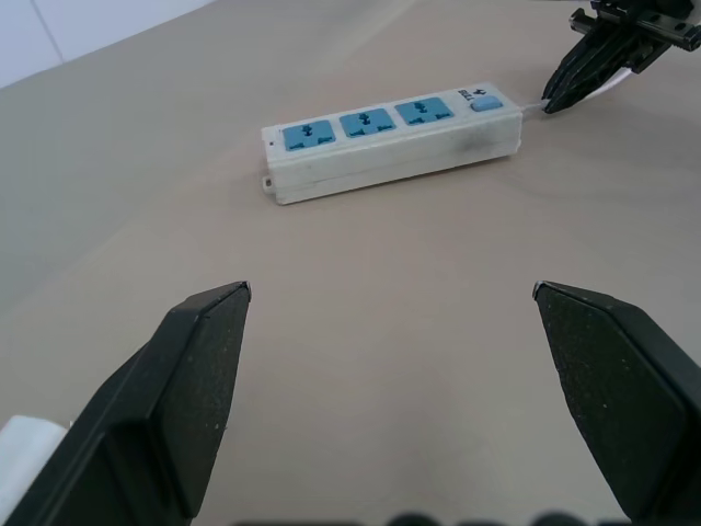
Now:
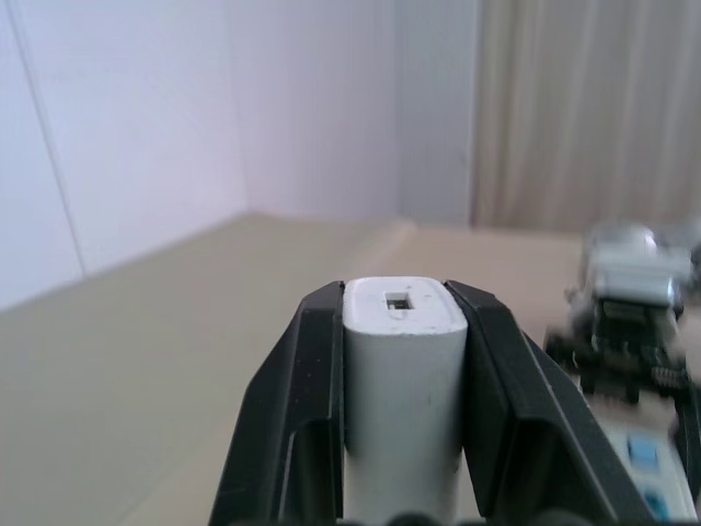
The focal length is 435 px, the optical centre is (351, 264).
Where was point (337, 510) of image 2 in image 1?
on the gripper
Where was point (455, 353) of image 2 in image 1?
moved
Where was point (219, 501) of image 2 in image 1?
on the gripper
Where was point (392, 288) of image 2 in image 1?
moved
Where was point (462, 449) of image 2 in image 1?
on the gripper
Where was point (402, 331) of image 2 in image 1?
moved
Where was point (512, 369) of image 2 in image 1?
on the gripper
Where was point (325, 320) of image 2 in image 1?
on the gripper
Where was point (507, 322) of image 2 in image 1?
on the gripper
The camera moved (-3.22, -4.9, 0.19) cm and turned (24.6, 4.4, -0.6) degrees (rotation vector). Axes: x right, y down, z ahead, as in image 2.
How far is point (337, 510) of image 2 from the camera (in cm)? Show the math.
Match in image 1: it moves with the camera, so can't triangulate
Depth by eye ≈ 6.3 cm
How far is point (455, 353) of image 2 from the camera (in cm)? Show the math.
Match in image 1: it moved, so can't triangulate
Depth by eye ≈ 7.1 cm
